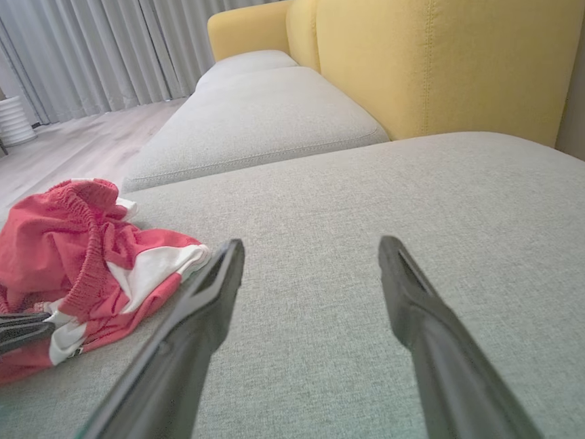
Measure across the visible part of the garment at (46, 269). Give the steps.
True size: about 11.0 cm
Opposite edges: (4, 225), (115, 341)
Size in the image = sqrt((115 - 4)^2 + (341 - 225)^2) = 161 px
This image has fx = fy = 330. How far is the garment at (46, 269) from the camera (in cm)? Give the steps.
Distance from the camera = focal length * true size / size in the image = 330 * 11.0 / 161 = 22.5 cm
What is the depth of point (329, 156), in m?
0.47
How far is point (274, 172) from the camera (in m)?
0.44
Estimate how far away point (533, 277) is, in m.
0.23
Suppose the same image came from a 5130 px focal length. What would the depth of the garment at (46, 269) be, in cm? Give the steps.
Distance from the camera = focal length * true size / size in the image = 5130 * 11.0 / 161 = 350.5 cm
